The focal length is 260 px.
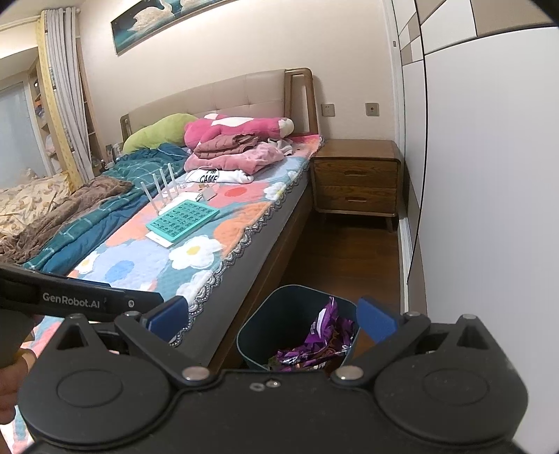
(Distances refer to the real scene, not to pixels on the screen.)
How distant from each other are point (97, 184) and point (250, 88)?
44.87 inches

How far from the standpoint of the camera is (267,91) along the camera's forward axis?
142.0 cm

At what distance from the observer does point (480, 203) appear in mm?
288

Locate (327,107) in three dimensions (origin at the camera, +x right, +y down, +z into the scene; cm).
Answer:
(31.8, -82.3, 146.8)

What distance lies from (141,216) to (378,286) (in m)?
1.086

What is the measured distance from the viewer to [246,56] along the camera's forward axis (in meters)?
1.392

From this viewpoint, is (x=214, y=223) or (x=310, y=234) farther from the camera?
(x=310, y=234)

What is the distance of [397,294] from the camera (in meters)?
1.041

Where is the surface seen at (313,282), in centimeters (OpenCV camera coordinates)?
(17.0, 20.9, 120.1)

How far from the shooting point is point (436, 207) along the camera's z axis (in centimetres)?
57.3

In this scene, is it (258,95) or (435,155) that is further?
(258,95)

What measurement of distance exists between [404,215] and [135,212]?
4.569 ft

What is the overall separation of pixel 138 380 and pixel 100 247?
100.4 centimetres

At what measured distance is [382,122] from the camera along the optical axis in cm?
139.7

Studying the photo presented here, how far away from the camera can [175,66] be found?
1.536 meters

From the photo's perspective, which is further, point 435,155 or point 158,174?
point 158,174

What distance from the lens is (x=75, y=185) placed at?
74.52 inches

